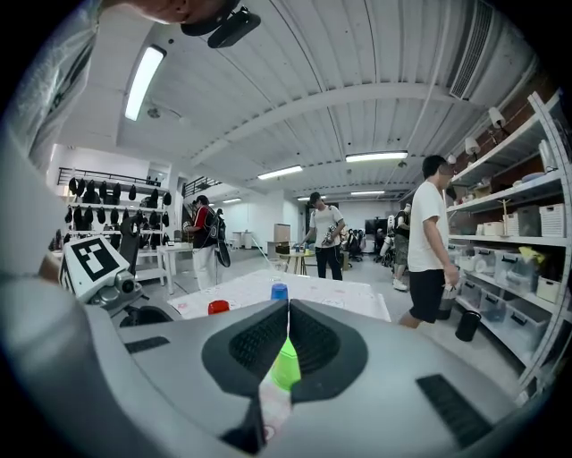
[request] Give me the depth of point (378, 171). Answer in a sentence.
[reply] Point (378, 171) sits about 3.41 m away.
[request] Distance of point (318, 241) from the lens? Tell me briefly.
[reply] About 1.95 m from the camera.
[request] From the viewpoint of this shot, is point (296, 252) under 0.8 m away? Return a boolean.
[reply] False
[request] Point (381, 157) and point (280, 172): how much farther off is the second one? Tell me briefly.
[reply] By about 0.90 m.
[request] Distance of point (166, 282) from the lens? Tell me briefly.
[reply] About 2.05 m.
